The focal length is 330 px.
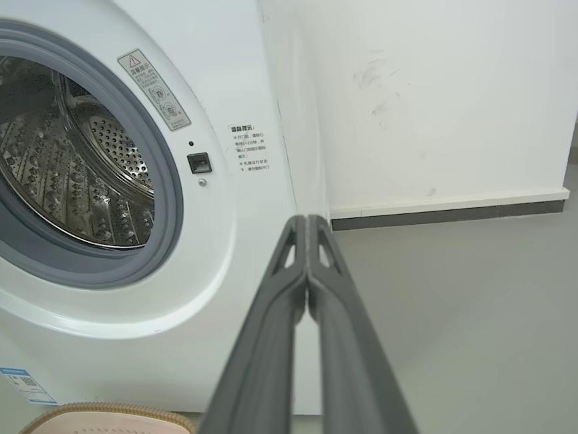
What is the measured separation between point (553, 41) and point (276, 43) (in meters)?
0.805

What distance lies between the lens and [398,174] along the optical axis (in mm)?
956

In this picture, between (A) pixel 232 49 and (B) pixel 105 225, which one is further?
(B) pixel 105 225

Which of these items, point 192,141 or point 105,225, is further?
point 105,225

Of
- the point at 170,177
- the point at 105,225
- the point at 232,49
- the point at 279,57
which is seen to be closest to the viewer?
the point at 232,49

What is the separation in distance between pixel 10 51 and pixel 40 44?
0.120 ft

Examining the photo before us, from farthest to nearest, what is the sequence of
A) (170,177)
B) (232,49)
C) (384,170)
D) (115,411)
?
1. (384,170)
2. (115,411)
3. (170,177)
4. (232,49)

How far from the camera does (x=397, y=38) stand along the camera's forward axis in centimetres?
78.0

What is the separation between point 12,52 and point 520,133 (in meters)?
1.039

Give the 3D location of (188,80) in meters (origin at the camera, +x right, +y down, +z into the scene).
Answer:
(-0.091, -0.124, 0.298)

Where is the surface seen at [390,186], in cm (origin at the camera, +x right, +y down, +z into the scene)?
(30.5, -9.4, 97.8)

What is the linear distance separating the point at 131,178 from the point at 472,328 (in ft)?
2.761

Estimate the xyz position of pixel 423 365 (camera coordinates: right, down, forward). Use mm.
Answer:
(256, 283, 624)

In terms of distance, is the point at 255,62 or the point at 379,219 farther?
the point at 379,219

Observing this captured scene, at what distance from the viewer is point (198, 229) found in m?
0.410

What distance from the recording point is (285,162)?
0.329 meters

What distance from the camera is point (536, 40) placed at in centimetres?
73.4

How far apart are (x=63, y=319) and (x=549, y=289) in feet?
3.134

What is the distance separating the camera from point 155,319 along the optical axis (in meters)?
0.501

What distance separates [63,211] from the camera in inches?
27.27

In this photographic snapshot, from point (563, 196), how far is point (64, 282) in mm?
1201

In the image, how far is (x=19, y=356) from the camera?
1.899 ft

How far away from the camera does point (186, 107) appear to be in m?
0.332
